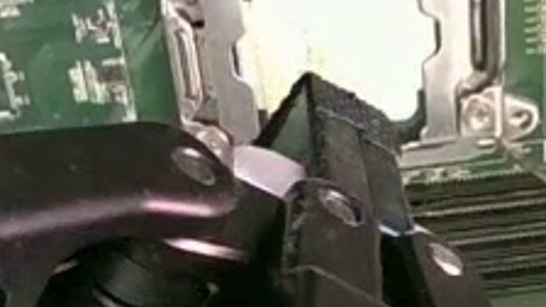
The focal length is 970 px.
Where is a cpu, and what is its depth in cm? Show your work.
Location: (335, 28)
Opposite edges: (244, 24), (436, 39)
Span in pixels = √((436 - 244)² + (39 - 24)²) = 193 px
Actual span ≈ 4.8 cm
Distance = focal length · actual span / span in pixels = 970 · 4.8 / 193 = 24.1 cm
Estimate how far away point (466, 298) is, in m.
0.126
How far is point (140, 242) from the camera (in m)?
0.108
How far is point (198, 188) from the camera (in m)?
0.113
